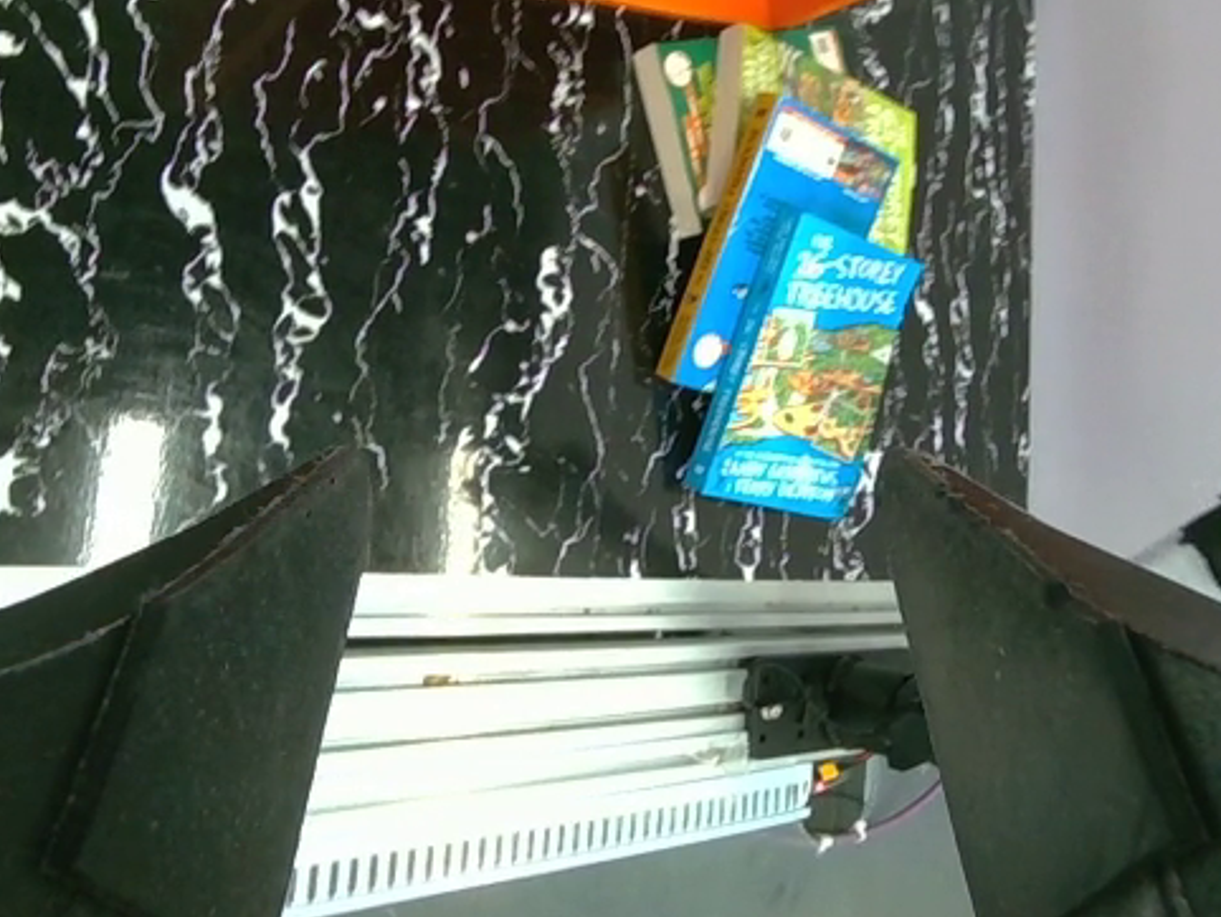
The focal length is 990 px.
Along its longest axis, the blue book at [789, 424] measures 7.8 inches.
